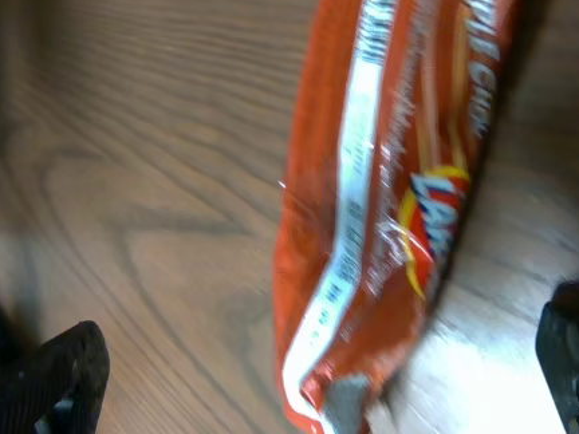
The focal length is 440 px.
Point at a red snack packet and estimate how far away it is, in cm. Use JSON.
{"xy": [416, 16], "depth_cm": 9.0}
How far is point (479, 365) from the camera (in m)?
0.11
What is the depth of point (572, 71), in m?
0.09
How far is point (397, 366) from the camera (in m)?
0.12
